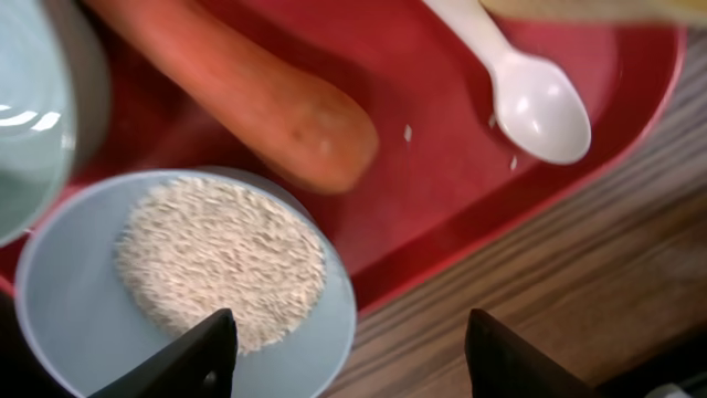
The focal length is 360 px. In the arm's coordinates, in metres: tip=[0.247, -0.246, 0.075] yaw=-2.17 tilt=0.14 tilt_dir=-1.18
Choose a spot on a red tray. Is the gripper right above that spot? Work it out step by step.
Red tray: pixel (443, 199)
Spot straight below the gripper: (338, 212)
Offset right in the picture ≈ 0.052 m
Offset up in the picture ≈ 0.006 m
Picture right, in the arm's axes = (cos(yaw), sin(yaw)) = (cos(-2.17), sin(-2.17)) = (-0.564, -0.826)
Picture up, in the arm's axes = (-sin(yaw), cos(yaw)) = (0.826, -0.564)
Move = offset right · picture right + offset up · picture up = 0.052 · (-0.564, -0.826) + 0.006 · (0.826, -0.564) = (-0.024, -0.046) m
Target = tip + move = (0.247, -0.246) + (-0.024, -0.046) = (0.223, -0.292) m
Length of the move = √((-0.024)² + (-0.046)²) = 0.052 m
Lined up (within 0.02 m)? 0.052 ≥ 0.02, so no
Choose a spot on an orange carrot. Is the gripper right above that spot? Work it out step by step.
Orange carrot: pixel (244, 94)
Spot straight below the gripper: (338, 212)
Offset right in the picture ≈ -0.033 m
Offset up in the picture ≈ 0.056 m
Picture right, in the arm's axes = (cos(yaw), sin(yaw)) = (cos(-2.17), sin(-2.17)) = (-0.564, -0.826)
Picture up, in the arm's axes = (-sin(yaw), cos(yaw)) = (0.826, -0.564)
Move = offset right · picture right + offset up · picture up = -0.033 · (-0.564, -0.826) + 0.056 · (0.826, -0.564) = (0.065, -0.004) m
Target = tip + move = (0.247, -0.246) + (0.065, -0.004) = (0.312, -0.250) m
Length of the move = √(0.065² + (-0.004)²) = 0.065 m
Lined up (within 0.02 m)? 0.065 ≥ 0.02, so no
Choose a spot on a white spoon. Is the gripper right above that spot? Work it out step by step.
White spoon: pixel (535, 100)
Spot straight below the gripper: (338, 212)
Offset right in the picture ≈ 0.086 m
Offset up in the picture ≈ 0.054 m
Picture right, in the arm's axes = (cos(yaw), sin(yaw)) = (cos(-2.17), sin(-2.17)) = (-0.564, -0.826)
Picture up, in the arm's axes = (-sin(yaw), cos(yaw)) = (0.826, -0.564)
Move = offset right · picture right + offset up · picture up = 0.086 · (-0.564, -0.826) + 0.054 · (0.826, -0.564) = (-0.004, -0.101) m
Target = tip + move = (0.247, -0.246) + (-0.004, -0.101) = (0.243, -0.347) m
Length of the move = √((-0.004)² + (-0.101)²) = 0.101 m
Lined up (within 0.02 m)? 0.101 ≥ 0.02, so no
